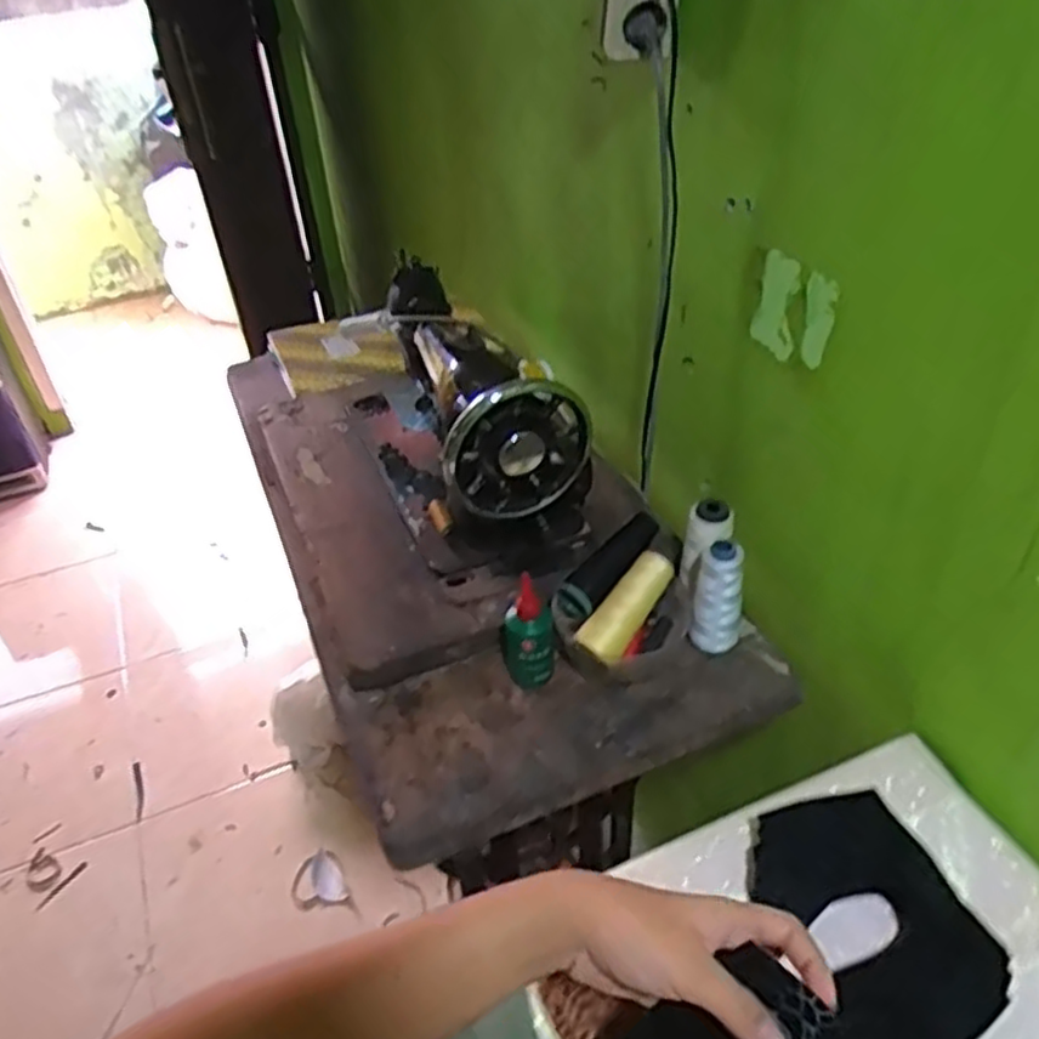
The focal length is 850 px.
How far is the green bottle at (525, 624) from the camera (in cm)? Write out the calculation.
Edges: (526, 572), (526, 690)
Real span: about 10.4 cm
Apparent span = 690 - 572 = 118 px
Depth = focal length * real span / apparent span = 850 * 10.4 / 118 = 74.9 cm
